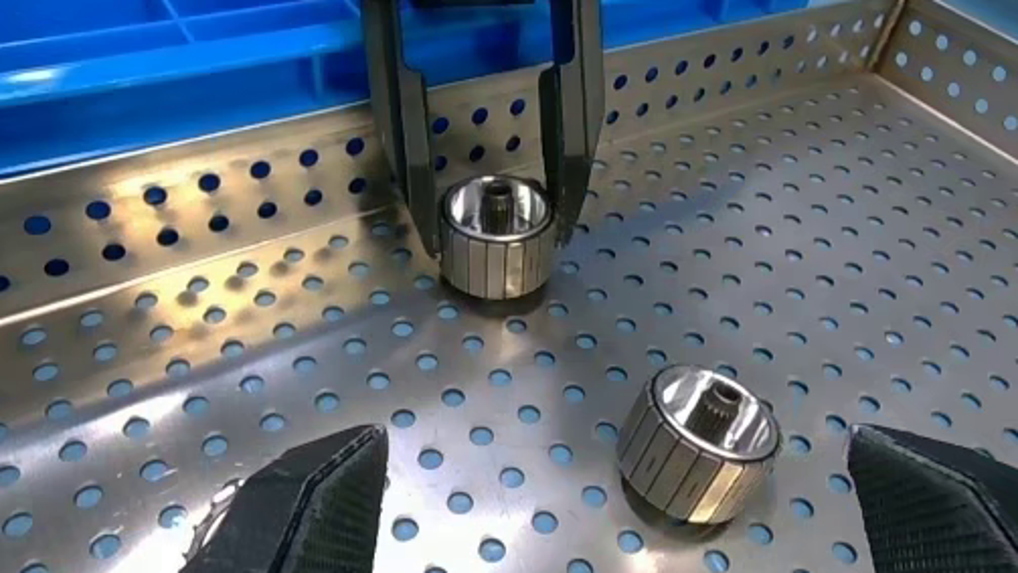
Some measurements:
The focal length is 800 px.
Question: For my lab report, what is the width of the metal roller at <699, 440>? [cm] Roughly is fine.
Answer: 3 cm

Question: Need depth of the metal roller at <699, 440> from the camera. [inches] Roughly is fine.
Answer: 7 in

